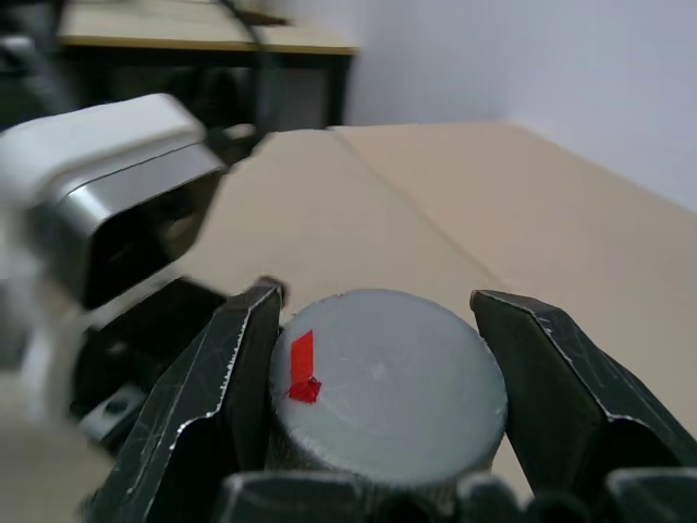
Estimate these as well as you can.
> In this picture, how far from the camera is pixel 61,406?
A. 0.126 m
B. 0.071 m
A.
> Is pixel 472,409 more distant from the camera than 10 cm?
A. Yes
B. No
B.
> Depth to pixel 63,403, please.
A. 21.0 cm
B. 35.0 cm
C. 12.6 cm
C.
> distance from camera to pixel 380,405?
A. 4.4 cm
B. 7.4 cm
B.
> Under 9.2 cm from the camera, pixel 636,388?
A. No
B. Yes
B.
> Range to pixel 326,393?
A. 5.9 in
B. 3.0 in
B.
